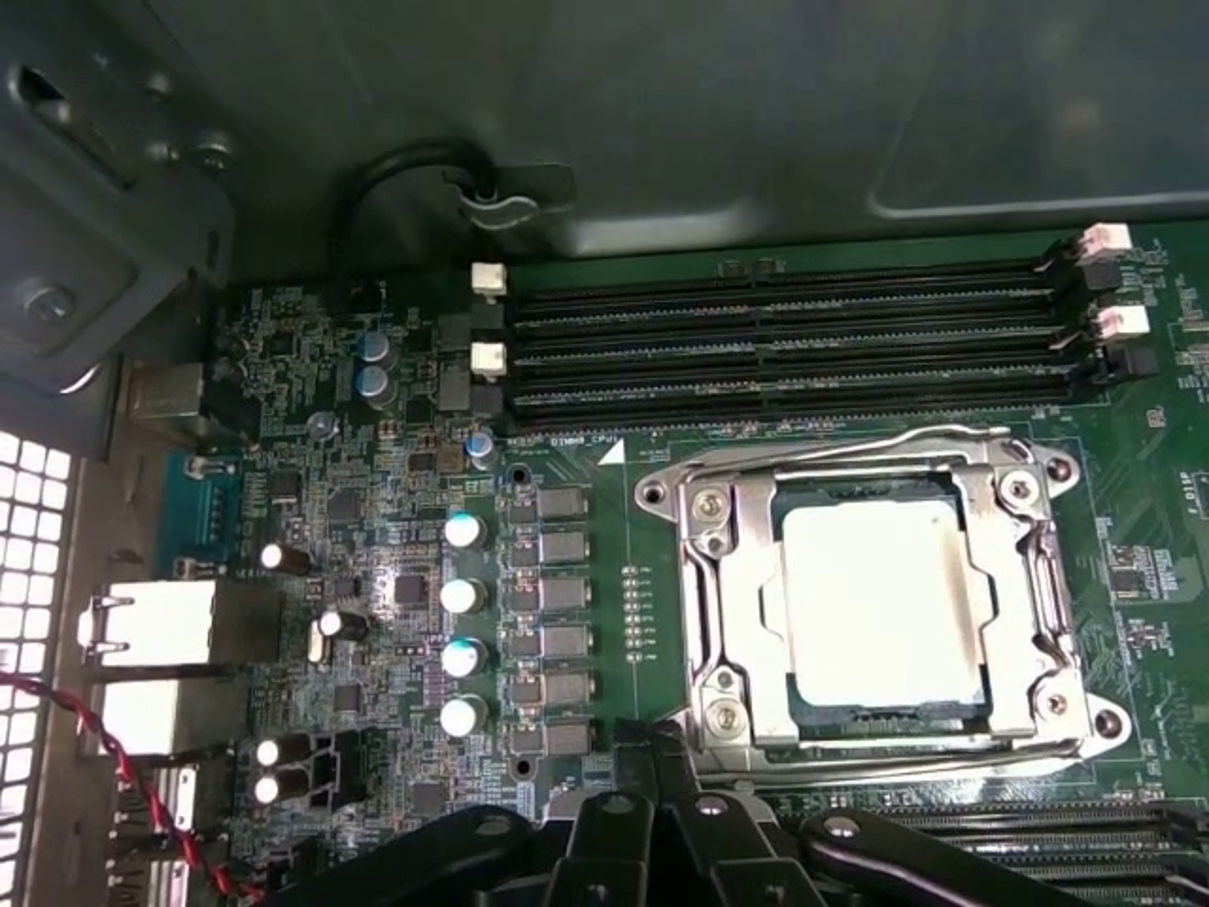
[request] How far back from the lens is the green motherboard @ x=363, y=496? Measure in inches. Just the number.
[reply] 7
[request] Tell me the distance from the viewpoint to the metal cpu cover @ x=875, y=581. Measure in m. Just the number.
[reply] 0.16
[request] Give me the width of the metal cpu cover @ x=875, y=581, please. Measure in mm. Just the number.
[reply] 83
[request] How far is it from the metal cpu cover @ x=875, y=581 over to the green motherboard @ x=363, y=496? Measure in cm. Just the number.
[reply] 12
